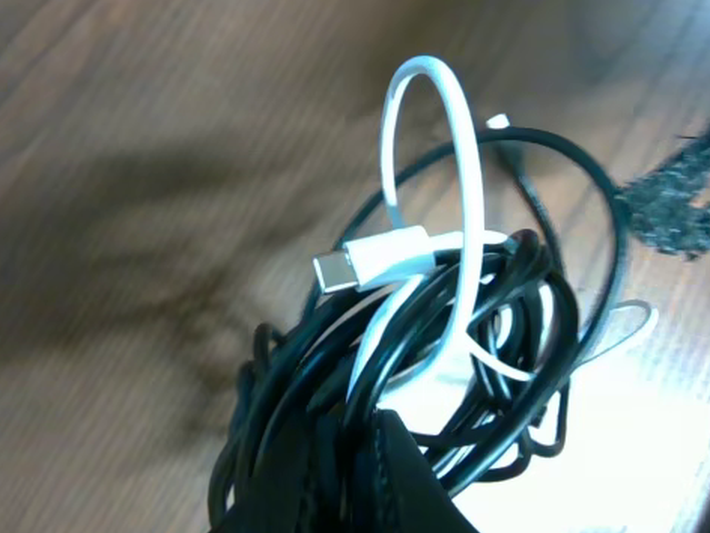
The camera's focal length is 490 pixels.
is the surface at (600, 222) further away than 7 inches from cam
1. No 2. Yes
2

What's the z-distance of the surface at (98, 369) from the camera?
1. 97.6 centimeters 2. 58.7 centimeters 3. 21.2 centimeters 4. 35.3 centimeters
3

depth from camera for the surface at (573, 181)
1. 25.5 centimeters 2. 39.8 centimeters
1

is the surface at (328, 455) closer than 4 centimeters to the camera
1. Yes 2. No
2

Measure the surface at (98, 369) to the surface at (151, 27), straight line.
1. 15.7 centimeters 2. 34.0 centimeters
1

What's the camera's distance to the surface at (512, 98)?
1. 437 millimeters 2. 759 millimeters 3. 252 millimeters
3

